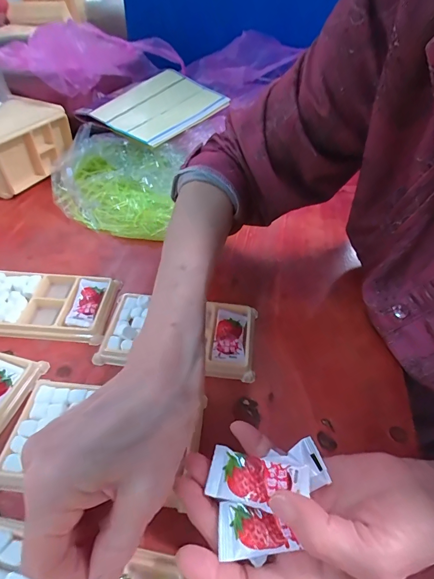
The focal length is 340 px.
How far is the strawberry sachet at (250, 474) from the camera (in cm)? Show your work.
Endpoints: (209, 468), (309, 493)
Actual size ≈ 5.8 cm
Size in the image = √((309 − 209)² + (493 − 468)²) = 103 px
Distance = focal length × actual size ÷ size in the image = 340 × 5.8 ÷ 103 = 19.1 cm
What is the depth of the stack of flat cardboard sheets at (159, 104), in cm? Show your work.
Endpoints: (90, 115), (229, 99)
Actual size ≈ 21.1 cm
Size in the image = √((229 − 90)² + (115 − 99)²) = 140 px
Distance = focal length × actual size ÷ size in the image = 340 × 21.1 ÷ 140 = 51.2 cm
